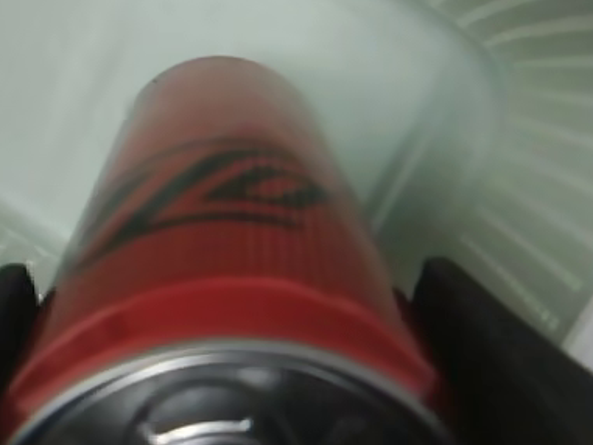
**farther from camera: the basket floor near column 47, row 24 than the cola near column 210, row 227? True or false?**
True.

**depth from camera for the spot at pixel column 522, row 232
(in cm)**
20.9 cm.

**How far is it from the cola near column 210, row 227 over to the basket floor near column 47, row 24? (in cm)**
17.1 cm.

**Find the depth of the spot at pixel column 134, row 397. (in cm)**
7.4 cm.

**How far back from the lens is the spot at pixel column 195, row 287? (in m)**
0.081 m.

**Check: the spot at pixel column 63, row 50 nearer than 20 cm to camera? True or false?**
False.

